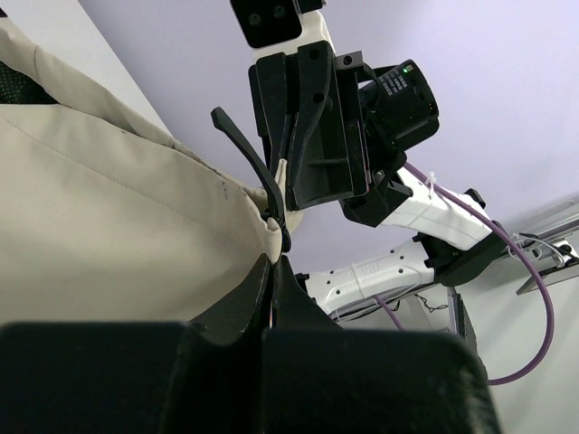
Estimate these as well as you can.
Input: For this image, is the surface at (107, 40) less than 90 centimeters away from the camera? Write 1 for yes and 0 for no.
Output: 1
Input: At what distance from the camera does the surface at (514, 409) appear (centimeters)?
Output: 122.3 centimeters.
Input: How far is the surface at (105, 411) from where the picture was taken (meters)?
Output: 0.029 meters.
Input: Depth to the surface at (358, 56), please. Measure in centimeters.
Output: 23.1 centimeters.
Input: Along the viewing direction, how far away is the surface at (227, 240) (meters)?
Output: 0.191 meters.
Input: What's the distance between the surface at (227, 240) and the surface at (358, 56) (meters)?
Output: 0.148 meters.
